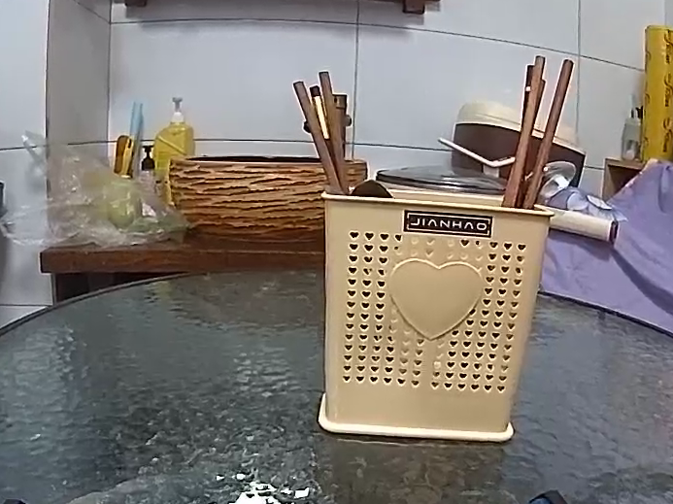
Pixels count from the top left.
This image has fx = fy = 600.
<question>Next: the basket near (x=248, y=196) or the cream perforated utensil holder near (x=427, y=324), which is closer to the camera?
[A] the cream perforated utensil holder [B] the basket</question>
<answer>A</answer>
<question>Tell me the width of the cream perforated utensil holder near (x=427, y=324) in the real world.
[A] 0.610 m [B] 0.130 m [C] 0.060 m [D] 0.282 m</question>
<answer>B</answer>
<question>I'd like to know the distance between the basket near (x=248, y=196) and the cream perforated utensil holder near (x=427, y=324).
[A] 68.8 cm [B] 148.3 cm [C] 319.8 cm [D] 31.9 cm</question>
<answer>A</answer>
